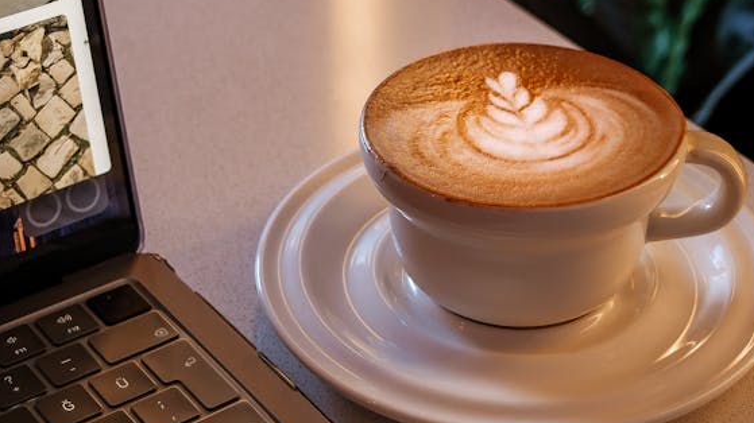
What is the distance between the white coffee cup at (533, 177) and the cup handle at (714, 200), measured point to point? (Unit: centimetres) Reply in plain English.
~6.5 cm
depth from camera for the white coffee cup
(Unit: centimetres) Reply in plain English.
The camera is 72.1 cm from the white coffee cup.
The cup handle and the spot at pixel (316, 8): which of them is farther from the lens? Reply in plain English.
The spot at pixel (316, 8).
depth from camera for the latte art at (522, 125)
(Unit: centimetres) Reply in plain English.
About 74.7 cm.
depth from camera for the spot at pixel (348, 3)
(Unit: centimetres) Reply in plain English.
The spot at pixel (348, 3) sits about 97.6 cm away.
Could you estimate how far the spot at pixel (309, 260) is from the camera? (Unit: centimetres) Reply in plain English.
Its depth is about 78.1 cm.
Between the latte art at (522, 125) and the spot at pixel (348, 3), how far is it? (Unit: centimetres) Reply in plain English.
The distance is about 23.9 cm.
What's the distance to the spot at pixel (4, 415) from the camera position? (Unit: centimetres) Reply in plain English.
Looks like 70.7 cm.
